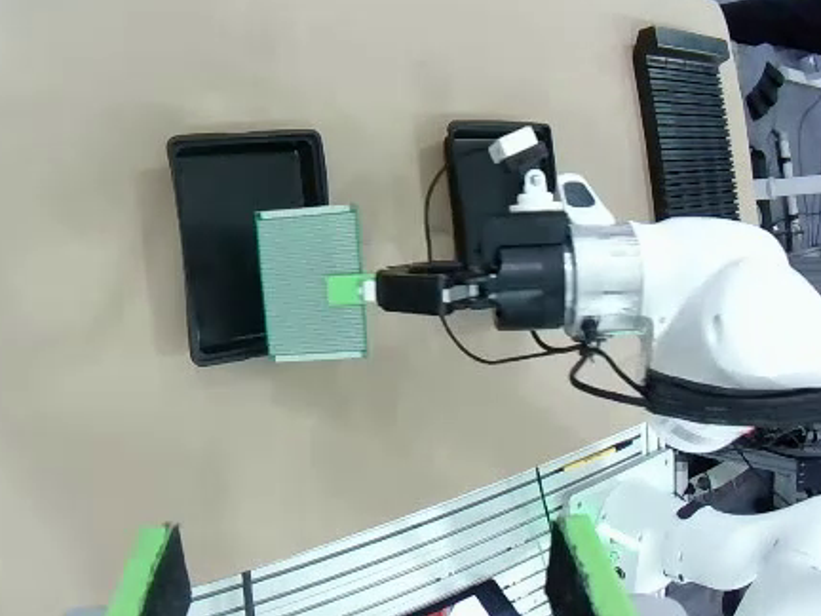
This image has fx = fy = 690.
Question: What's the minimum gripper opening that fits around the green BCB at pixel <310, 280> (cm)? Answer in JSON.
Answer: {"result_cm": 8}

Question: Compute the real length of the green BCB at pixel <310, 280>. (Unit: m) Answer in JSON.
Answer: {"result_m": 0.12}

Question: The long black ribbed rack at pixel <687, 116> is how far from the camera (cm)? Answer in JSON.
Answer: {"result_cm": 83}

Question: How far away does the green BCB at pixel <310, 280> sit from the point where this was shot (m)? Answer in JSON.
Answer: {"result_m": 0.53}

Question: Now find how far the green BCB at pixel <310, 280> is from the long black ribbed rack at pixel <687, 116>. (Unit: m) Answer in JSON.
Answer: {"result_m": 0.62}

